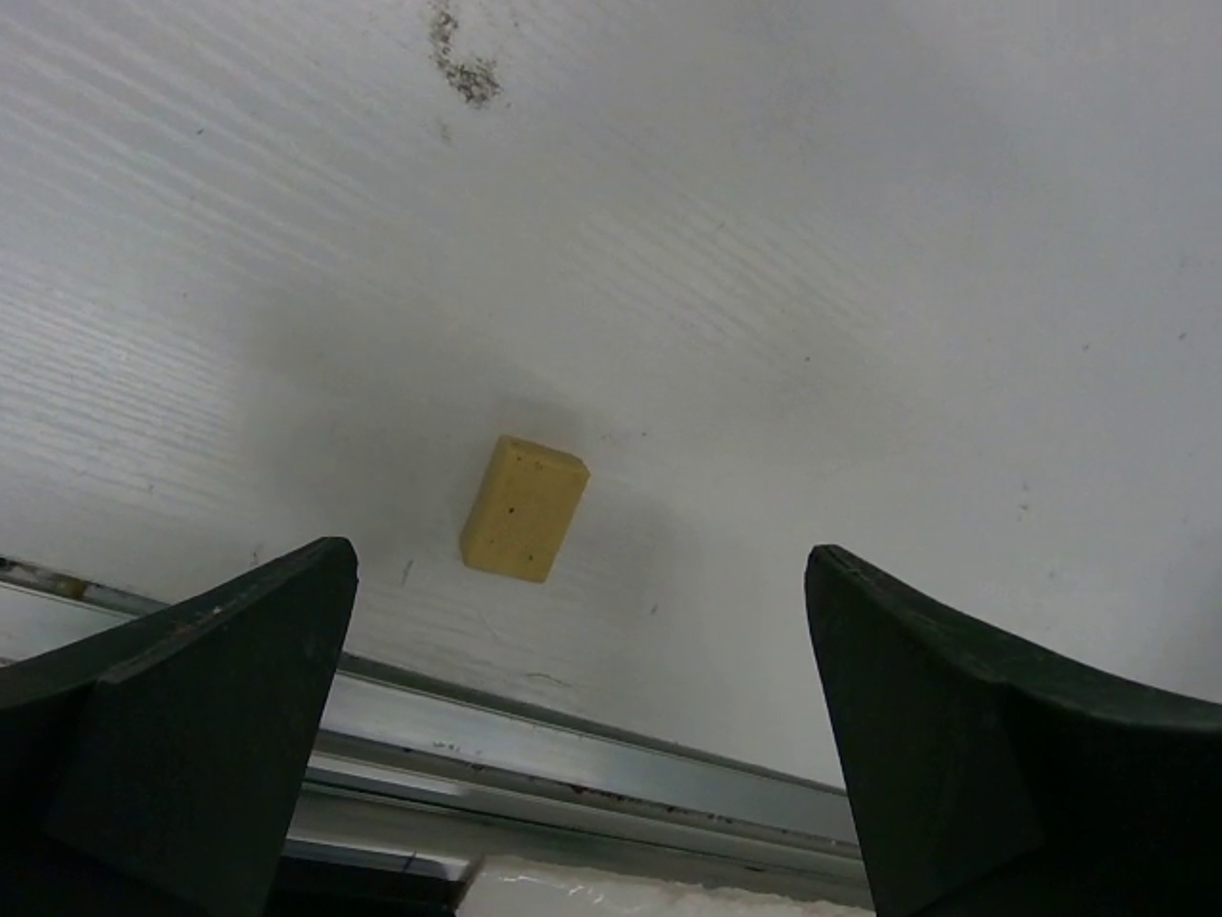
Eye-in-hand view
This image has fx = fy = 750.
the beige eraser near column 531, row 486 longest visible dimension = 34 mm
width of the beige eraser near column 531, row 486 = 23 mm
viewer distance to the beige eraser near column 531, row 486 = 179 mm
